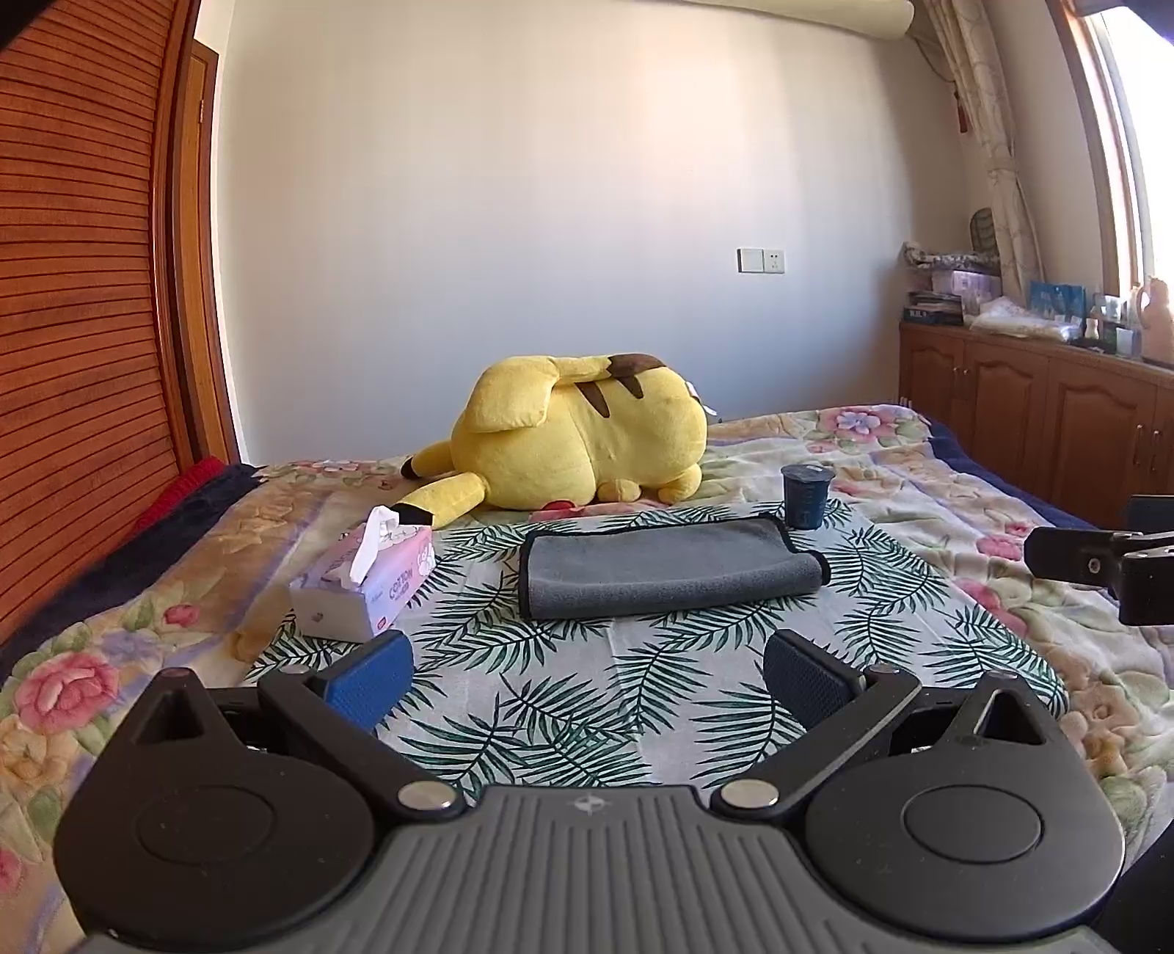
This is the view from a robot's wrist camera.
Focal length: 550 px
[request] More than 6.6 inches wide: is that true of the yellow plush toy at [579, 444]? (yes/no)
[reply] Yes
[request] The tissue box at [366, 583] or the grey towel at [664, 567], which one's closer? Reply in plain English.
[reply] The tissue box, by the look of it.
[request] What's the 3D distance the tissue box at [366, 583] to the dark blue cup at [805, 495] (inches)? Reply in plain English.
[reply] roughly 19.3 inches
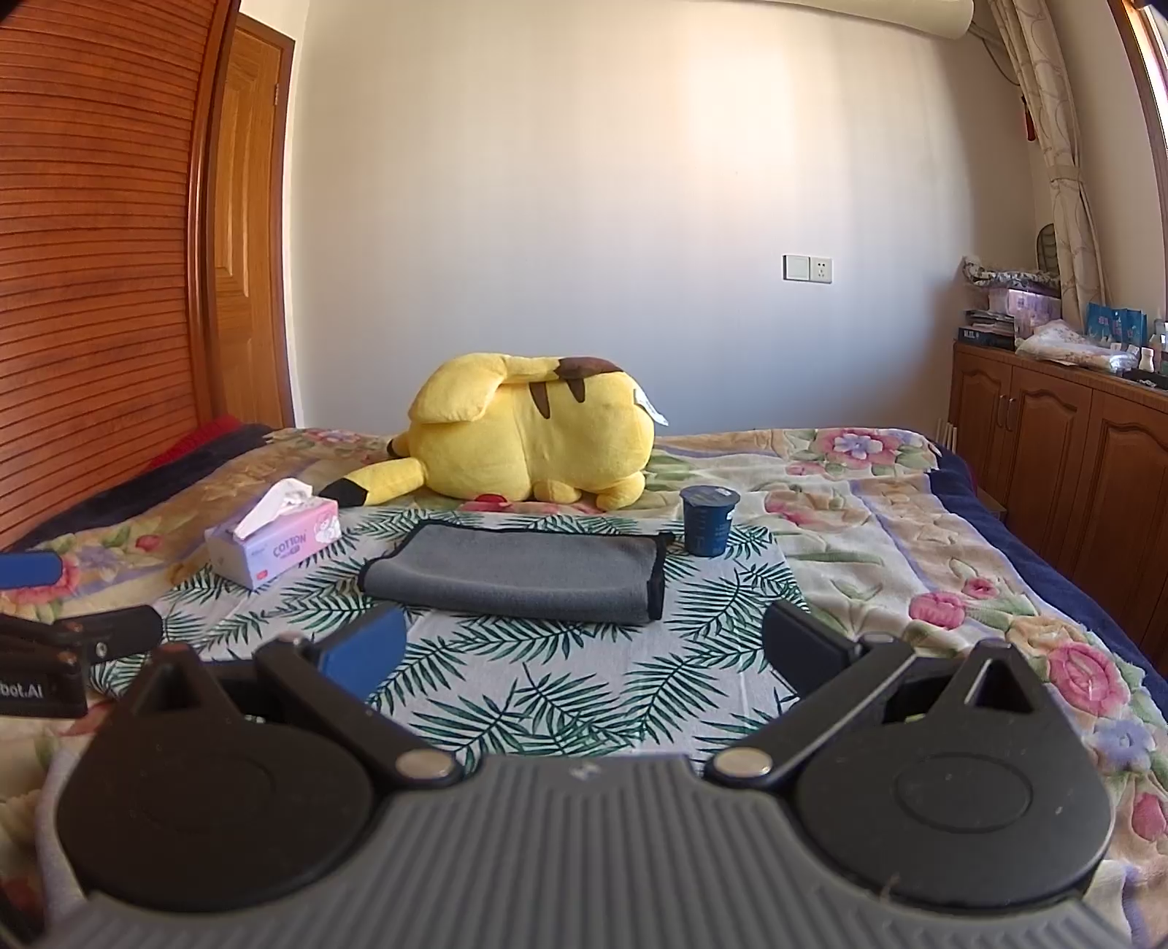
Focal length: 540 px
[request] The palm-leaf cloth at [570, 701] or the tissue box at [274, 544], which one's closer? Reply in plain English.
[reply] The palm-leaf cloth, by the look of it.
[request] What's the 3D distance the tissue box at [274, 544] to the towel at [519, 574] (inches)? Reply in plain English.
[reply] roughly 10.9 inches
